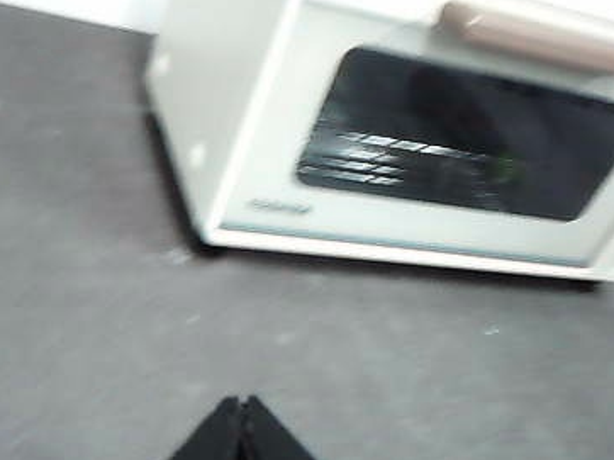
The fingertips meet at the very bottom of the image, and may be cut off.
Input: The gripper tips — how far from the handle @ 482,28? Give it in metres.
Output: Estimated at 0.309 metres.
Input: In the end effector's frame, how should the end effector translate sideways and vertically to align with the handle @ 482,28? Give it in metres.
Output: It's 0.115 metres right and 0.049 metres up.
